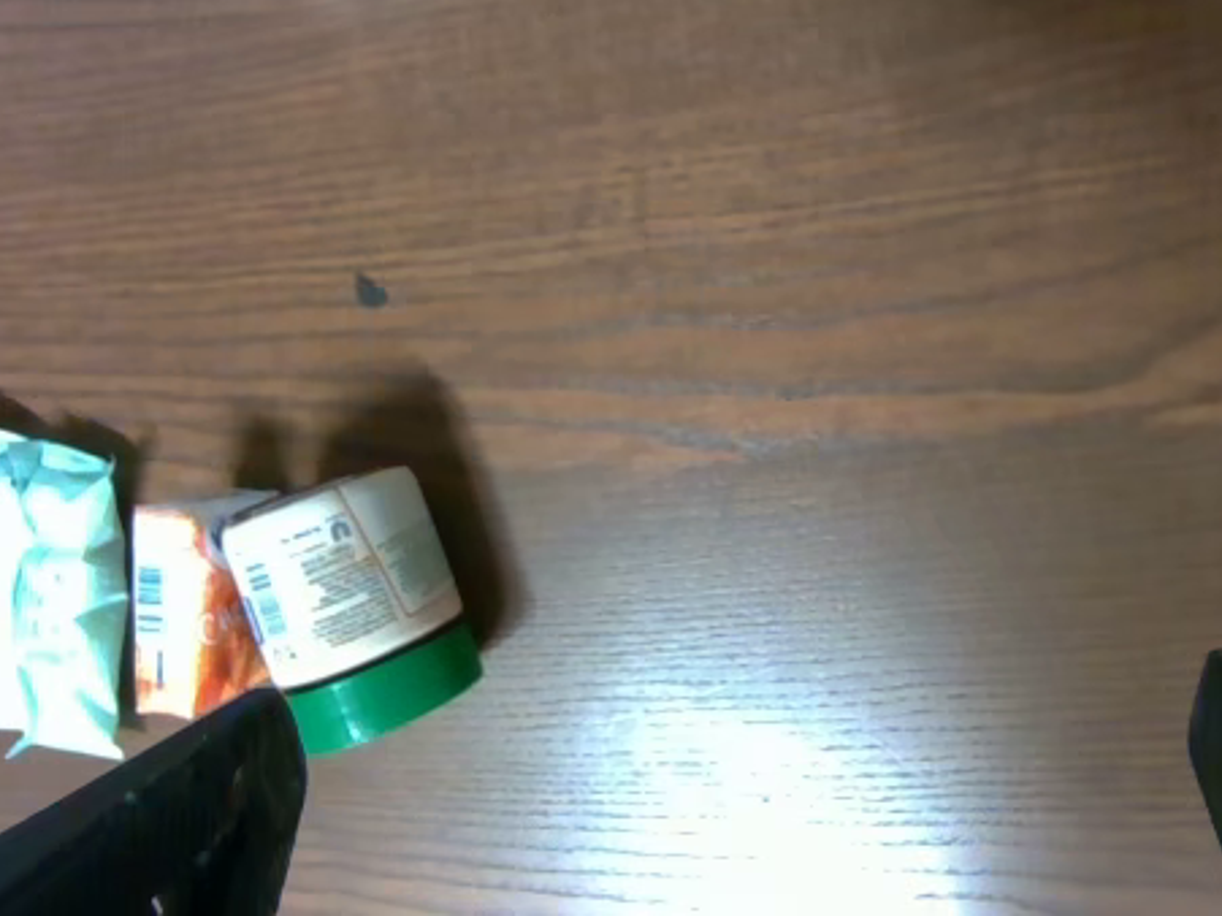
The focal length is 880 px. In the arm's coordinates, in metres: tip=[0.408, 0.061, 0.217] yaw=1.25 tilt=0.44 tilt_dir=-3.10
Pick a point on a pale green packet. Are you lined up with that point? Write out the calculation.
Pale green packet: at (36, 602)
Where the gripper would land: (828, 513)
Offset right in the picture ≈ -0.310 m
Offset up in the picture ≈ -0.042 m
Picture right, in the arm's axes = (cos(yaw), sin(yaw)) = (cos(1.25), sin(1.25)) = (0.315, 0.949)
Picture up, in the arm's axes = (-sin(yaw), cos(yaw)) = (-0.949, 0.315)
Move = offset right · picture right + offset up · picture up = -0.310 · (0.315, 0.949) + (-0.042) · (-0.949, 0.315) = (-0.058, -0.307) m
New position = tip + move = (0.408, 0.061) + (-0.058, -0.307) = (0.350, -0.246) m
Length of the move = √((-0.058)² + (-0.307)²) = 0.312 m
Lined up (within 0.02 m)? 0.312 ≥ 0.02, so no
